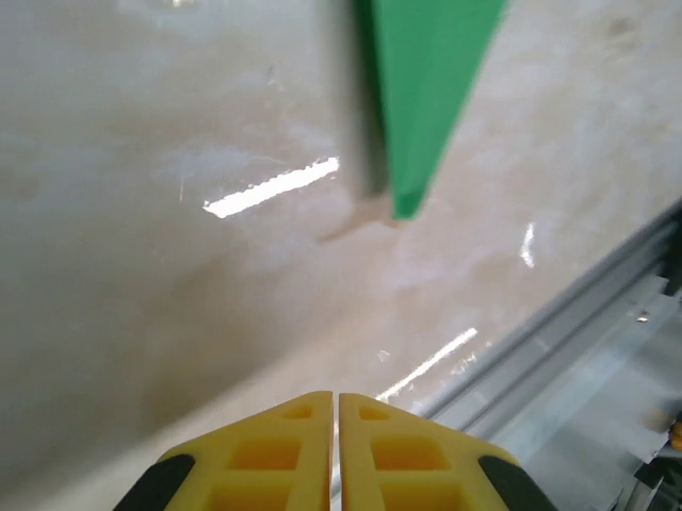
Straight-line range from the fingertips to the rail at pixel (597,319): 21 centimetres.
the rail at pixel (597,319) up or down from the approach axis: Down.
